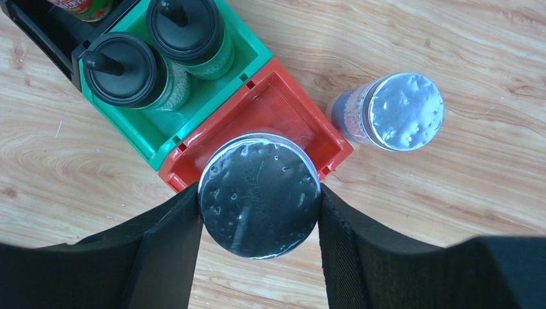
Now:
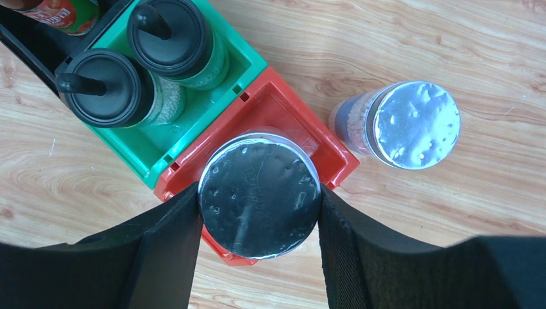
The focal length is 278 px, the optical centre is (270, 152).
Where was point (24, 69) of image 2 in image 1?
[34, 52]
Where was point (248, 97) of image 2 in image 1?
[254, 85]
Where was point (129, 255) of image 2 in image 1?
on the gripper
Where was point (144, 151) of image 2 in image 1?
[150, 134]
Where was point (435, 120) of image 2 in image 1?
[422, 108]
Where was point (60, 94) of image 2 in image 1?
[73, 76]
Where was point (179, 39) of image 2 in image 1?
[194, 27]
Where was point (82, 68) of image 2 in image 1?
[102, 49]
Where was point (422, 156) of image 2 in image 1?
[410, 139]
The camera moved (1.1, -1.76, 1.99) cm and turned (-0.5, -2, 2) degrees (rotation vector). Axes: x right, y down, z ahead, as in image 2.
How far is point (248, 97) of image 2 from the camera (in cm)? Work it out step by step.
In image 1: (254, 85)
Lens distortion: small
With the camera's turn undone = (254, 85) rotated by (0.5, 2, -2) degrees = (261, 83)
Disparity in y = 83 − 97 = -14 px
Pixels from centre = 83 − 152 = -69 px
Depth = (focal length × move down − pixels from centre × move ahead) / disparity = (278 × (-1.76) − (-69) × 1.99) / (-14) = (-489.28 − (-137.31)) / (-14) = -351.97 / (-14) = 25.1 cm
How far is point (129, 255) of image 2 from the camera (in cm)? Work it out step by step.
In image 1: it moves with the camera, so can't triangulate
Estimated depth ≈ 7.0 cm
